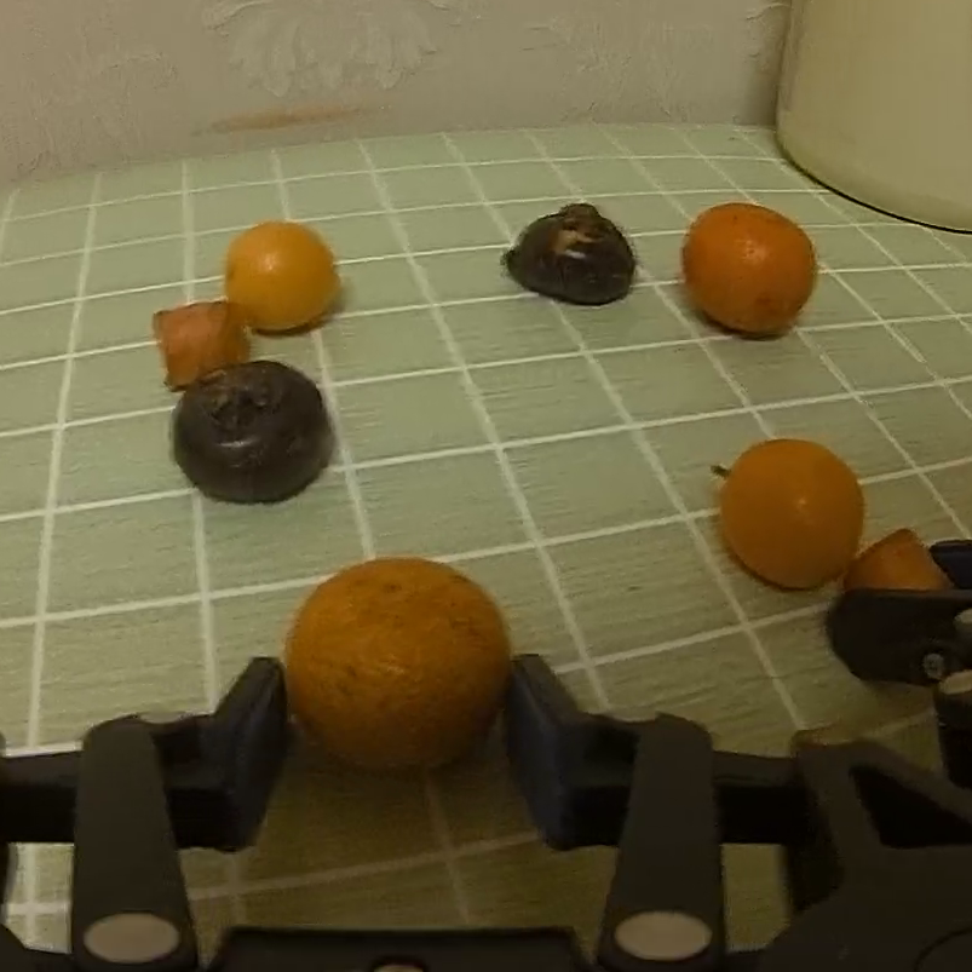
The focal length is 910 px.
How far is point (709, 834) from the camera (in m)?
0.07
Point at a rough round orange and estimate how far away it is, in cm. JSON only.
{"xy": [397, 656], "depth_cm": 13.6}
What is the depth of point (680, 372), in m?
0.25
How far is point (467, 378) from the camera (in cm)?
25.2
